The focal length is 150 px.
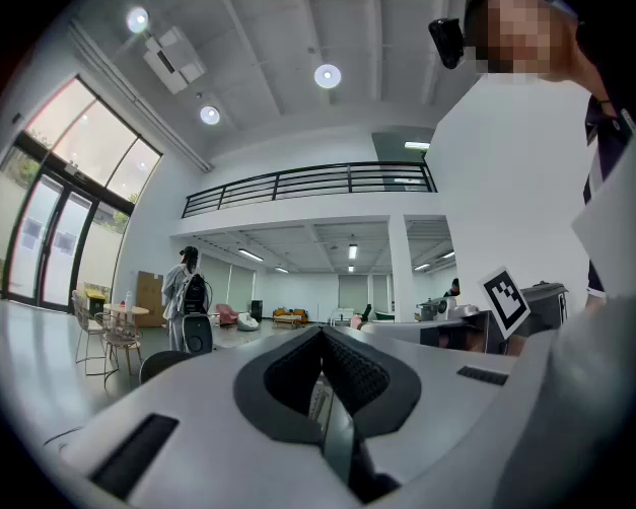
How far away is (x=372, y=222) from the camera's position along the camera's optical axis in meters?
2.82

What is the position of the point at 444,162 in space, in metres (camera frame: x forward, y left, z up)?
(1.792, -2.011, 1.455)

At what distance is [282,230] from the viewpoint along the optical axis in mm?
3359

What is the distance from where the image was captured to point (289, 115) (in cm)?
328.7

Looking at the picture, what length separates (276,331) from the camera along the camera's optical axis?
5.06 m

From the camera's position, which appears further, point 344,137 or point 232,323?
point 232,323

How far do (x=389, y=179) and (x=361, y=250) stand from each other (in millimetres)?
2328

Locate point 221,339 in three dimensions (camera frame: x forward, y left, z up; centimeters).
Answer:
(340.1, 256.2, -226.4)

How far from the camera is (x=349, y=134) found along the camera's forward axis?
313.9 centimetres

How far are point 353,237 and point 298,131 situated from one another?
117.58 inches

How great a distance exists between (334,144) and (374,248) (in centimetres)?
297.3

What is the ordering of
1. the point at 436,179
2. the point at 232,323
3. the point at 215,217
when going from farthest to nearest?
the point at 232,323 > the point at 215,217 > the point at 436,179

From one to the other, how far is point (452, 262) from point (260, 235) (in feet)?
20.80

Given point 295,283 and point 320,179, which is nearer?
point 320,179

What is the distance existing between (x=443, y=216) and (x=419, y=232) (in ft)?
3.48

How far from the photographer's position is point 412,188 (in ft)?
8.36

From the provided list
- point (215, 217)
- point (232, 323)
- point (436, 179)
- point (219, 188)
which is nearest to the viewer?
point (436, 179)

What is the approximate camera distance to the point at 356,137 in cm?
308.8

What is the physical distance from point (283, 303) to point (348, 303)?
9.977ft

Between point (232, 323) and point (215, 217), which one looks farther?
point (232, 323)

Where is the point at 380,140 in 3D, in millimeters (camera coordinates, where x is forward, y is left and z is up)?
(3534, -1766, 3212)

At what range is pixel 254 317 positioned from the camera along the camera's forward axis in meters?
6.10

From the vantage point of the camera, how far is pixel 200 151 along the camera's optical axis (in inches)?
133.19
